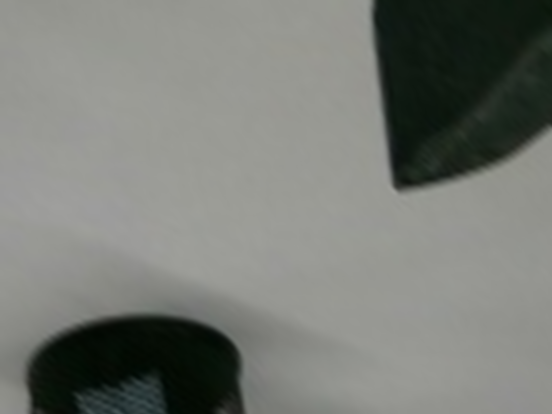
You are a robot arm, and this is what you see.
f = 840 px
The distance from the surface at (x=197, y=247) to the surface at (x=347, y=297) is 6.5 cm.
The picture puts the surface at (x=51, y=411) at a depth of 28.0 cm.
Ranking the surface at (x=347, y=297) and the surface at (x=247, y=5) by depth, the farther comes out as the surface at (x=347, y=297).
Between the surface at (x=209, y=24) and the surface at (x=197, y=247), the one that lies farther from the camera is the surface at (x=197, y=247).
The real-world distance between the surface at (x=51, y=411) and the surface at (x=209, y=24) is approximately 15.4 cm.
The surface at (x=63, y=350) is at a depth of 28.9 cm.
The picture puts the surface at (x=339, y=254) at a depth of 28.3 cm.
